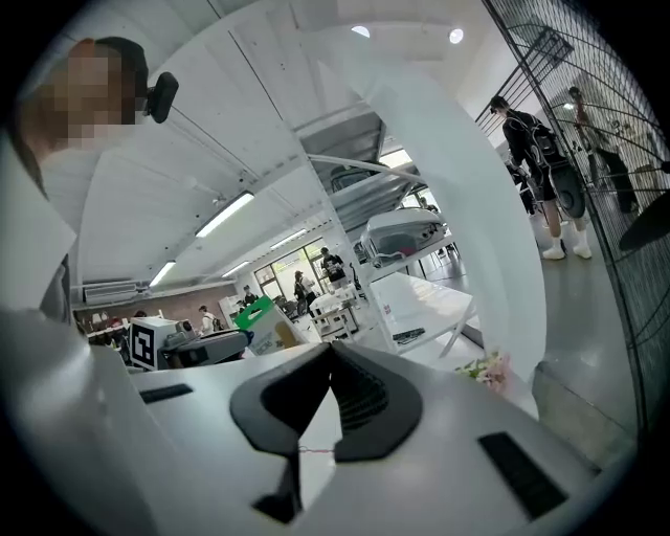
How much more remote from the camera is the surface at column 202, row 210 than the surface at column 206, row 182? about 43 centimetres
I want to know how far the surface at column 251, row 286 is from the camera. about 431 centimetres
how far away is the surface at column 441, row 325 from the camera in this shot about 74 centimetres
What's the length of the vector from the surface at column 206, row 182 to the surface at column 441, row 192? about 268 centimetres
